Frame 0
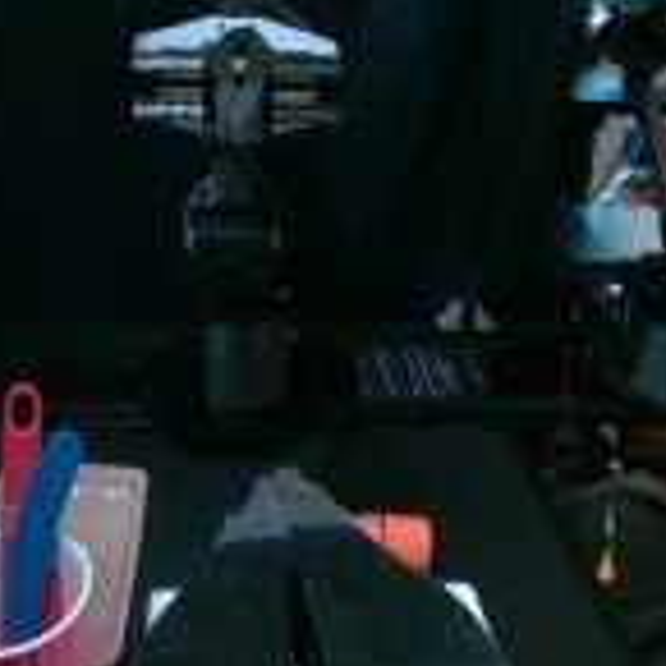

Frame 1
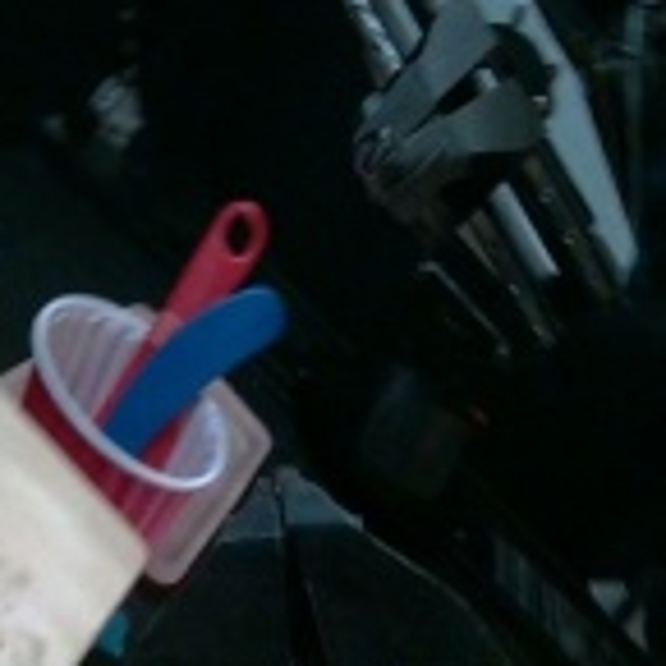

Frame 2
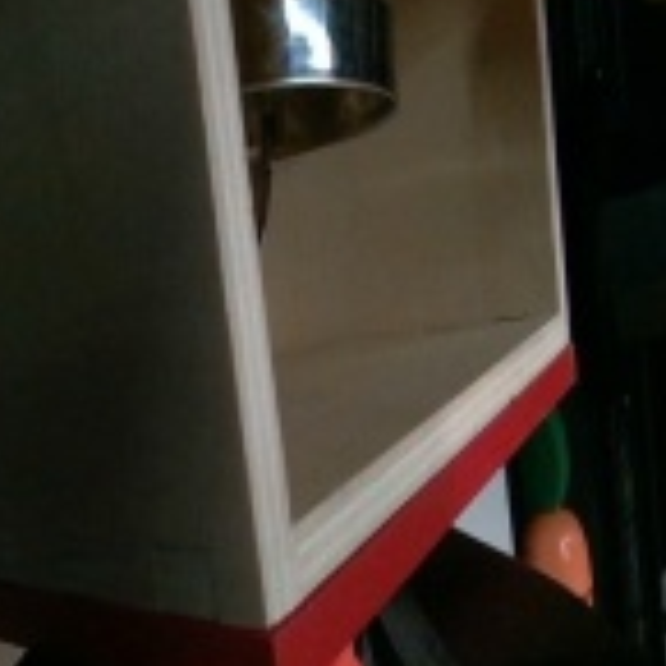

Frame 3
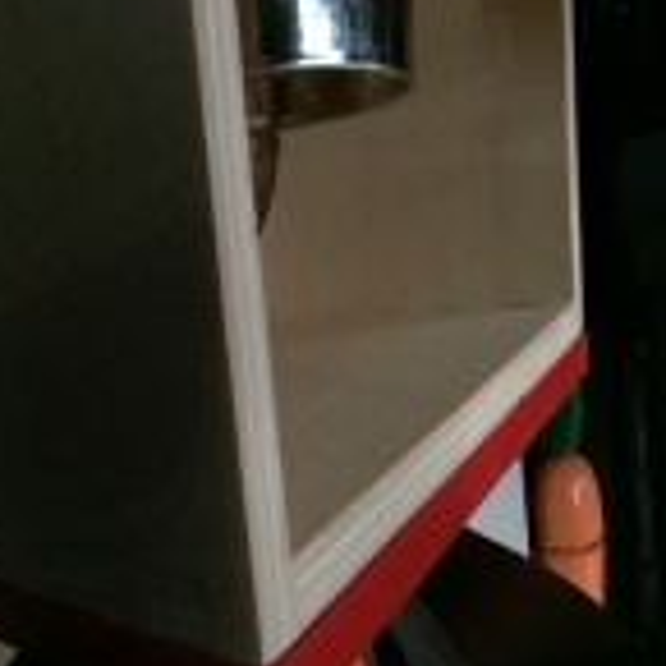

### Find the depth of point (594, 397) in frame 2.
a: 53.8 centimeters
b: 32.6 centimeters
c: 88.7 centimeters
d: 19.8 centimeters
a: 53.8 centimeters

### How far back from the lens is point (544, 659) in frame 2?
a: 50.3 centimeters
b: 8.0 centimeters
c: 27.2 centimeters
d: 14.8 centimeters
b: 8.0 centimeters

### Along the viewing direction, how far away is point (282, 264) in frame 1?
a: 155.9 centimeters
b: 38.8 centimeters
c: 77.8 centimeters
c: 77.8 centimeters

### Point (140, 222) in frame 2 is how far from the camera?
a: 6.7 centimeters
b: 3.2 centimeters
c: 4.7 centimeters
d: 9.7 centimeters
a: 6.7 centimeters

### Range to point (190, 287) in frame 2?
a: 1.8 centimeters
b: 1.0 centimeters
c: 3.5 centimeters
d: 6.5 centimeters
d: 6.5 centimeters

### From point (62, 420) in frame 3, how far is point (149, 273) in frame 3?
1.9 centimeters

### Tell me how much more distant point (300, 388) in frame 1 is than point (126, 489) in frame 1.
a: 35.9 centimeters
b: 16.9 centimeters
a: 35.9 centimeters

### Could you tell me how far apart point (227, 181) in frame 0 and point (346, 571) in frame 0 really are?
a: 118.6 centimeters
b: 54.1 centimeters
b: 54.1 centimeters

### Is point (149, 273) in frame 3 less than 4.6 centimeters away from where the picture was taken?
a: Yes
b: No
b: No

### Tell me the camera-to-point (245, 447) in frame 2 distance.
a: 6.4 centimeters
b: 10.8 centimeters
a: 6.4 centimeters

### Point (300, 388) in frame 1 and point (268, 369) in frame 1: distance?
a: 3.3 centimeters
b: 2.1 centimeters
a: 3.3 centimeters

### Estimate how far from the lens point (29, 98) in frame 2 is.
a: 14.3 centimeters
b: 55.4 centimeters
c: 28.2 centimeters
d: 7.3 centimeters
d: 7.3 centimeters

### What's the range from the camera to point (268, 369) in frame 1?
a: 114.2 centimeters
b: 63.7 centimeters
b: 63.7 centimeters

